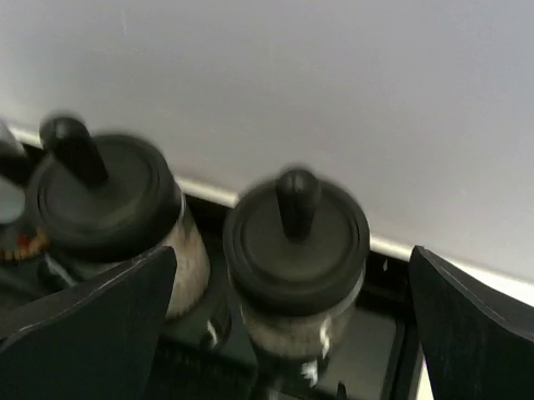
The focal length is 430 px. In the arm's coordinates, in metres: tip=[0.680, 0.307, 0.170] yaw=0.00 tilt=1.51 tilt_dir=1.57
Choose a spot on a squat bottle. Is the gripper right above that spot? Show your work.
Squat bottle: pixel (298, 249)
Where the gripper would land: (291, 294)
Offset right in the image ≈ 0.002 m
Offset up in the image ≈ 0.016 m
Image right, in the arm's axes = (cos(yaw), sin(yaw)) = (cos(0.00), sin(0.00)) = (1.000, 0.000)
Image up, in the arm's axes = (-sin(yaw), cos(yaw)) = (0.000, 1.000)
Move = offset right × image right + offset up × image up = 0.002 × (1.000, 0.000) + 0.016 × (0.000, 1.000) = (0.002, 0.016) m
New position = tip + move = (0.680, 0.307) + (0.002, 0.016) = (0.682, 0.323) m
Distance to move = √(0.002² + 0.016²) = 0.016 m
Lined up (within 0.02 m)? 0.016 < 0.02, so yes
